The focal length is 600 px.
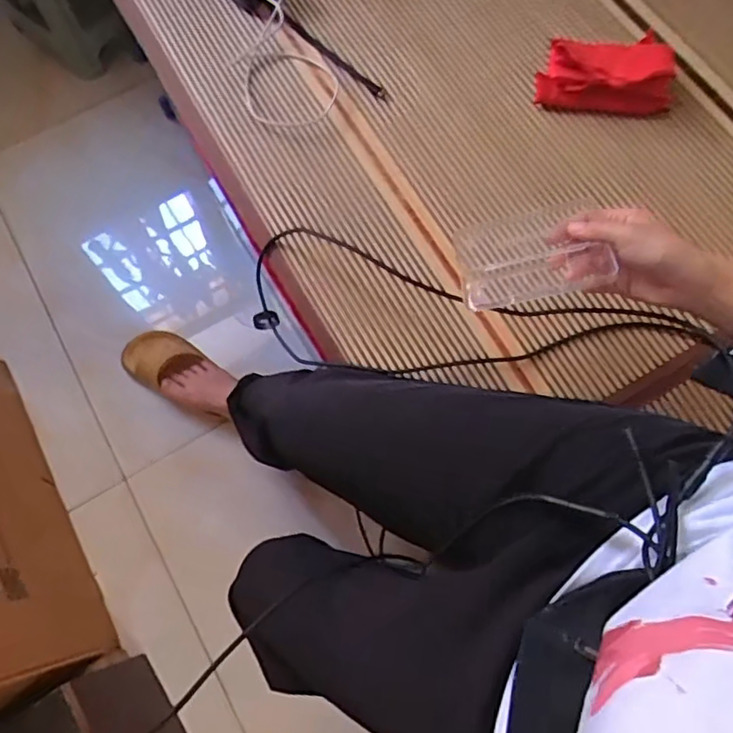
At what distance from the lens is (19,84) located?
1.583m

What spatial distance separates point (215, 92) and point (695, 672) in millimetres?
792

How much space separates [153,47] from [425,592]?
77.3 cm

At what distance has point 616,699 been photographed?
10.38 inches

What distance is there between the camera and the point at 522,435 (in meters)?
0.511

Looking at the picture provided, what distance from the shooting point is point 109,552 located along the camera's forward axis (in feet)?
3.509

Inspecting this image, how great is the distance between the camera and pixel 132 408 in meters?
1.138

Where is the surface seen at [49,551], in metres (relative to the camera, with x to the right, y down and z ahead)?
(-0.507, 0.295, 0.960)

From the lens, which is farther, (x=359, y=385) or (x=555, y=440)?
(x=359, y=385)

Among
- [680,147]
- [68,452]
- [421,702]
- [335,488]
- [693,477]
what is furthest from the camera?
[68,452]

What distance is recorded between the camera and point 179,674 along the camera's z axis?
3.091 ft

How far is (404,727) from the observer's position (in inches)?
20.97

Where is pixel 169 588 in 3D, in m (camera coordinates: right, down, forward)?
(-0.326, 0.367, 0.994)

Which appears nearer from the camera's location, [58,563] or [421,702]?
[421,702]

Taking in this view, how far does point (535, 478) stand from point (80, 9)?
147.0cm

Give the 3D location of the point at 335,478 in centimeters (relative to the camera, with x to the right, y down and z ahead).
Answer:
(-3.0, 11.0, 58.8)

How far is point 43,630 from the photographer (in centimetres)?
84.6

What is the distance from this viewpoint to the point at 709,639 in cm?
27.9

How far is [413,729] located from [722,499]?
325 millimetres

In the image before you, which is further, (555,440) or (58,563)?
(58,563)

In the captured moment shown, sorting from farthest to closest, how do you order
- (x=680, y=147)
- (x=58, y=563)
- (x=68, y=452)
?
1. (x=68, y=452)
2. (x=58, y=563)
3. (x=680, y=147)

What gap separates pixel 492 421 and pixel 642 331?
9.32 inches

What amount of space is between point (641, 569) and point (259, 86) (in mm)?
696
